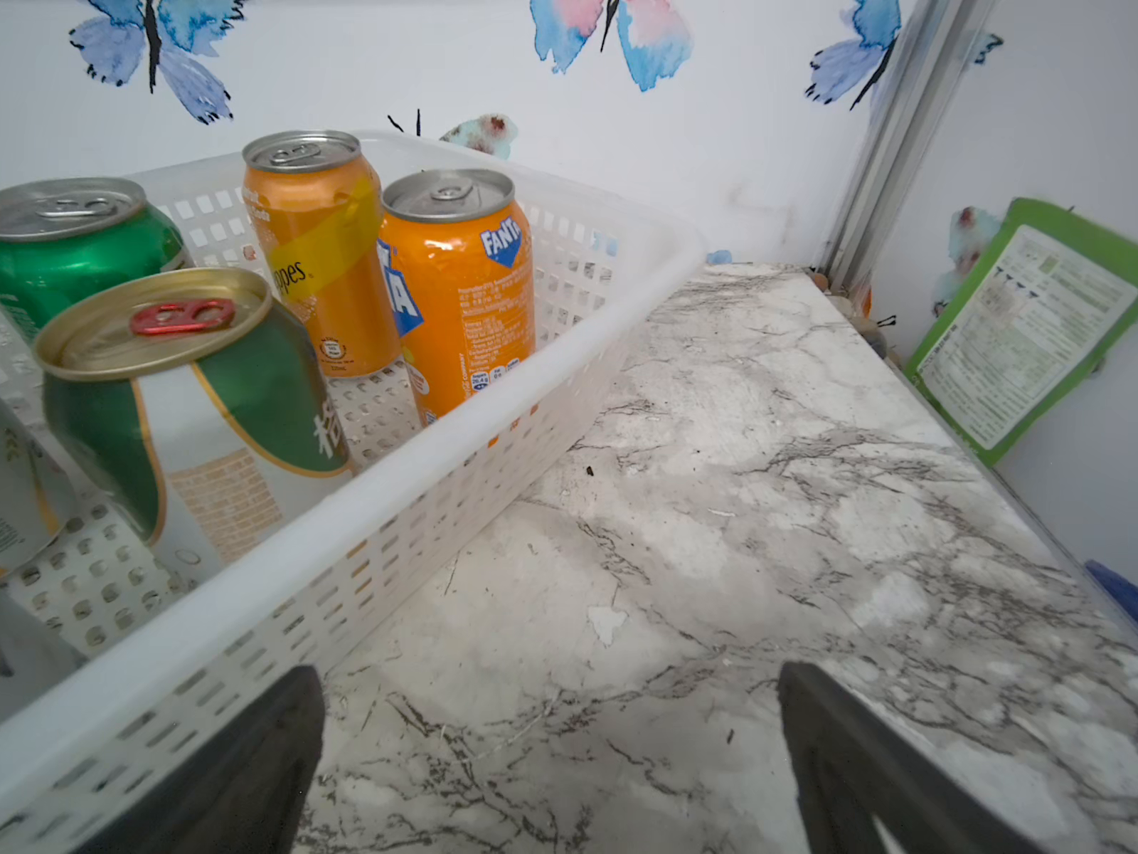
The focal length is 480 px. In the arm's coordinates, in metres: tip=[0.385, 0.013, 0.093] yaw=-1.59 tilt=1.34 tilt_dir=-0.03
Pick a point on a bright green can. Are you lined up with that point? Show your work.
Bright green can: pixel (69, 238)
Going straight down, the gripper lands at: (534, 821)
Gap right in the picture ≈ -0.169 m
Gap up in the picture ≈ 0.127 m
Picture right, in the arm's axes = (cos(yaw), sin(yaw)) = (cos(-1.59), sin(-1.59)) = (-0.019, -1.000)
Picture up, in the arm's axes = (-sin(yaw), cos(yaw)) = (1.000, -0.019)
Move = gap right × picture right + gap up × picture up = -0.169 × (-0.019, -1.000) + 0.127 × (1.000, -0.019) = (0.130, 0.167) m
Goal = tip + move = (0.385, 0.013) + (0.130, 0.167) = (0.515, 0.180) m
Distance to move = √(0.130² + 0.167²) = 0.212 m
Lined up (within 0.02 m)? 0.212 ≥ 0.02, so no
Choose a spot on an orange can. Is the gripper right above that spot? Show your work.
Orange can: pixel (311, 185)
Going straight down, the gripper lands at: (534, 821)
Gap right in the picture ≈ -0.110 m
Gap up in the picture ≈ 0.194 m
Picture right, in the arm's axes = (cos(yaw), sin(yaw)) = (cos(-1.59), sin(-1.59)) = (-0.019, -1.000)
Picture up, in the arm's axes = (-sin(yaw), cos(yaw)) = (1.000, -0.019)
Move = gap right × picture right + gap up × picture up = -0.110 × (-0.019, -1.000) + 0.194 × (1.000, -0.019) = (0.196, 0.106) m
Goal = tip + move = (0.385, 0.013) + (0.196, 0.106) = (0.581, 0.119) m
Distance to move = √(0.196² + 0.106²) = 0.223 m
Lined up (within 0.02 m)? 0.223 ≥ 0.02, so no
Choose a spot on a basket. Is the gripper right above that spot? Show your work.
Basket: pixel (60, 769)
Going straight down, the gripper lands at: (534, 821)
Gap right in the picture ≈ -0.075 m
Gap up in the picture ≈ -0.016 m, after correcting for the viewing angle (in raw pixels, the point is above the landing spot)
Picture right, in the arm's axes = (cos(yaw), sin(yaw)) = (cos(-1.59), sin(-1.59)) = (-0.019, -1.000)
Picture up, in the arm's axes = (-sin(yaw), cos(yaw)) = (1.000, -0.019)
Move = gap right × picture right + gap up × picture up = -0.075 × (-0.019, -1.000) + (-0.016) × (1.000, -0.019) = (-0.015, 0.075) m
Goal = tip + move = (0.385, 0.013) + (-0.015, 0.075) = (0.370, 0.088) m
Distance to move = √((-0.015)² + 0.075²) = 0.076 m
Lined up (within 0.02 m)? 0.076 ≥ 0.02, so no
